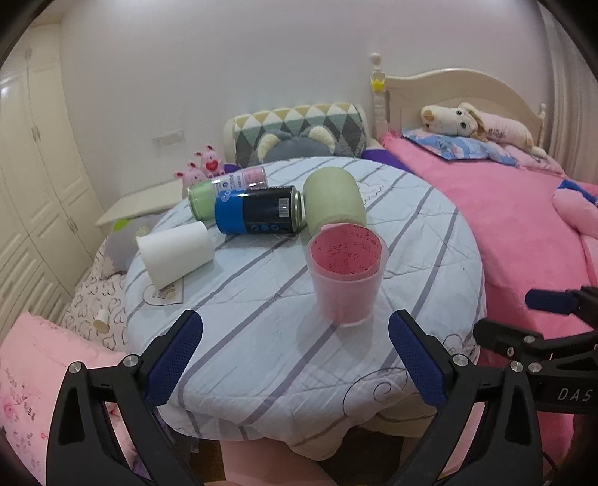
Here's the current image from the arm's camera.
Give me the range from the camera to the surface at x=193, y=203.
The depth is 342 mm.
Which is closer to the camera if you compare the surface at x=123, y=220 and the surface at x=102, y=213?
The surface at x=123, y=220, by the look of it.
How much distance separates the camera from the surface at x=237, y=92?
It's roughly 1054 mm from the lens.
